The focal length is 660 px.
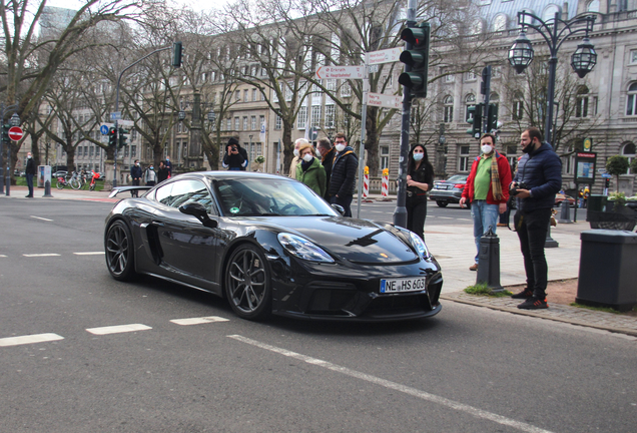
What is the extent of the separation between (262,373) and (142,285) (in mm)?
3576

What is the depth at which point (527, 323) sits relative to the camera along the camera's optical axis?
6105 millimetres

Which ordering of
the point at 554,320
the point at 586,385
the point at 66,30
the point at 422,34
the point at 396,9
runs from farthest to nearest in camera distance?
the point at 396,9 > the point at 66,30 > the point at 422,34 > the point at 554,320 > the point at 586,385

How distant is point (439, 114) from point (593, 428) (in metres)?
65.7

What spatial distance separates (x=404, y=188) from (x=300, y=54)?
3890 centimetres

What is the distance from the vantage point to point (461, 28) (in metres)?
37.2

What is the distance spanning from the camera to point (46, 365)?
13.5 feet

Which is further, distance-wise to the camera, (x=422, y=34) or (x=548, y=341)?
(x=422, y=34)

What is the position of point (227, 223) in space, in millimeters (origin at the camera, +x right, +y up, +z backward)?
(-825, -59, -5992)

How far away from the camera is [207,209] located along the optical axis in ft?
20.8

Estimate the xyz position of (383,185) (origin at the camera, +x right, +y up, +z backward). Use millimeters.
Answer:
(3768, 1782, -38406)

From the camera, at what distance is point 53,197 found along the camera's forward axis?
92.7 feet

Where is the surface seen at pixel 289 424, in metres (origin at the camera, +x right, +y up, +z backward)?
(-0.14, -1.03, -3.26)

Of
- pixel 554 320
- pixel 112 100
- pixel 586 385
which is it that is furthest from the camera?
pixel 112 100

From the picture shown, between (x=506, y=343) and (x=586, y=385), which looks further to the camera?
(x=506, y=343)

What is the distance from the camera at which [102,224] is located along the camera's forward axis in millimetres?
15375

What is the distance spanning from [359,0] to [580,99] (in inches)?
851

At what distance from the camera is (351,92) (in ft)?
218

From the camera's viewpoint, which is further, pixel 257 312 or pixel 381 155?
pixel 381 155

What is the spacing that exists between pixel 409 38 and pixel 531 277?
3.75m

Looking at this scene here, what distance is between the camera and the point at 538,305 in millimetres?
6688

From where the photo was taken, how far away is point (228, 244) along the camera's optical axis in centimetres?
581

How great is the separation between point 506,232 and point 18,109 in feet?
94.7
